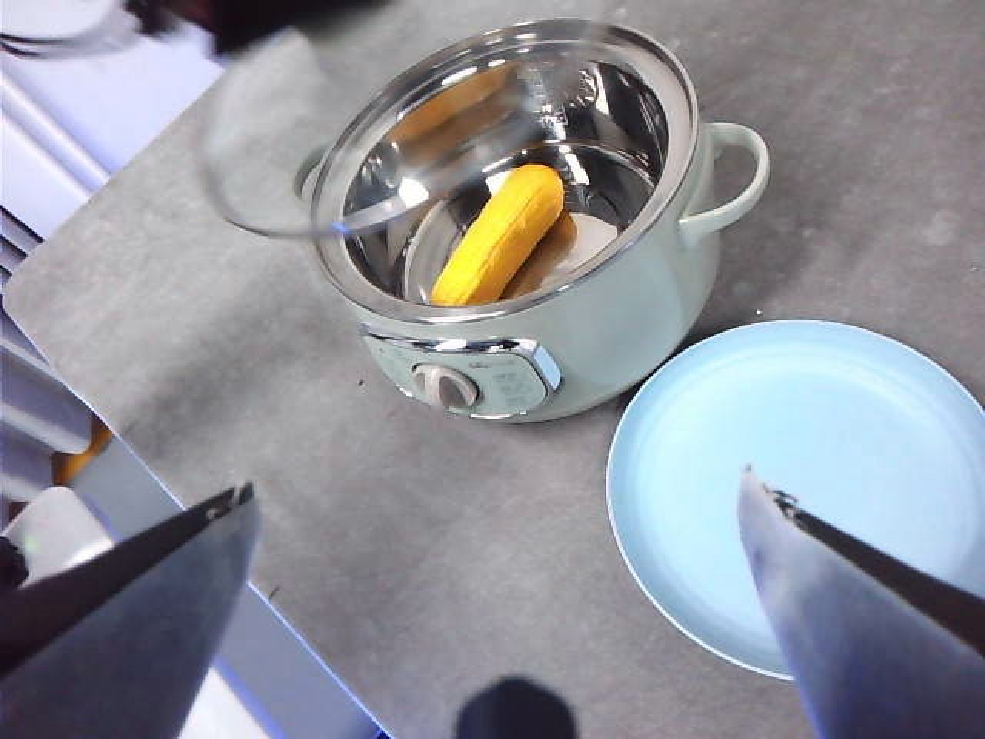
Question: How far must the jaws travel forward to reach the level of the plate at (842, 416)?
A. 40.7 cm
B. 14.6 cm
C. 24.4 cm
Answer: C.

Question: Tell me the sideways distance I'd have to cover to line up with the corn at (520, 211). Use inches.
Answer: right 0.4 in

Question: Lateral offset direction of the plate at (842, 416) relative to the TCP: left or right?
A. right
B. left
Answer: A.

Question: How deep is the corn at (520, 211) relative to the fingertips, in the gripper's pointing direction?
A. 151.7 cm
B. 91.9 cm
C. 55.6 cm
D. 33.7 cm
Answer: D.

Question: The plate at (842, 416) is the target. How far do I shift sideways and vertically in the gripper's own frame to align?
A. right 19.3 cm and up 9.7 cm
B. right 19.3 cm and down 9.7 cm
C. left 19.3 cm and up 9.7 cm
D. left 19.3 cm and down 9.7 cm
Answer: B.

